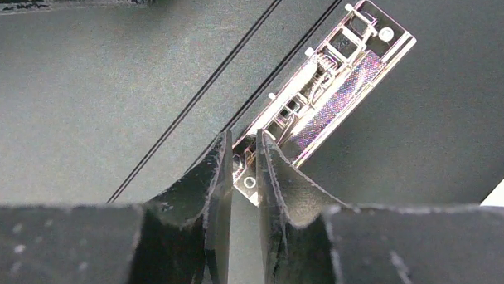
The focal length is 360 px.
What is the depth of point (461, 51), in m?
0.145
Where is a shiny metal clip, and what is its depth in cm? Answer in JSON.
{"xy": [345, 67], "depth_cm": 15.1}
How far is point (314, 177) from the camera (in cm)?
16.0
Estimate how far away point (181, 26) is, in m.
0.163
